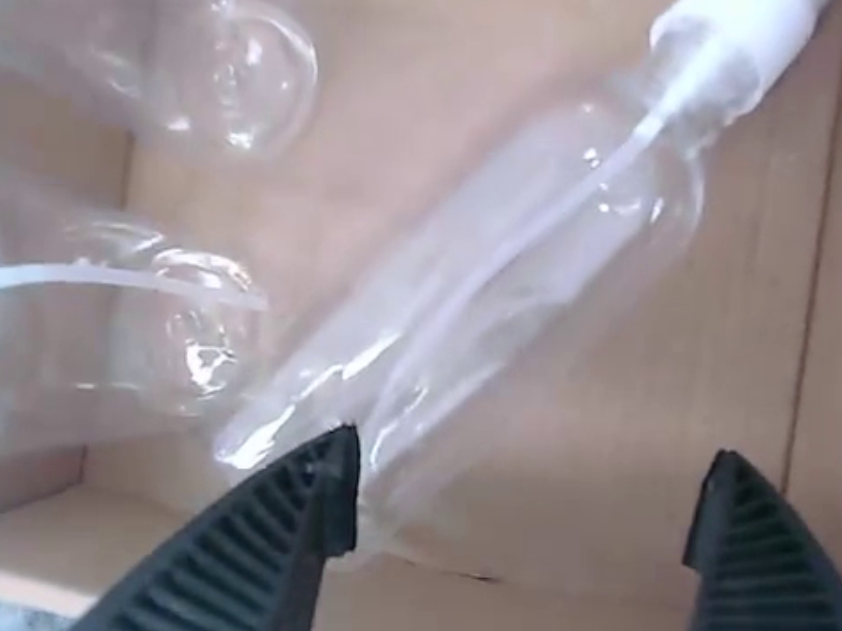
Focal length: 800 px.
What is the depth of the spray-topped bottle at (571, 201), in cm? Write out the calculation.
Physical span ≈ 4.2 cm
Endpoints: (510, 139), (649, 281)
Span in pixels = √((649 - 510)² + (281 - 139)²) = 199 px
Distance from the camera = focal length · physical span / span in pixels = 800 · 4.2 / 199 = 16.9 cm
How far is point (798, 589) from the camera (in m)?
0.10
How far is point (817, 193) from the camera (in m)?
0.16
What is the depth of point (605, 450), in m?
0.17
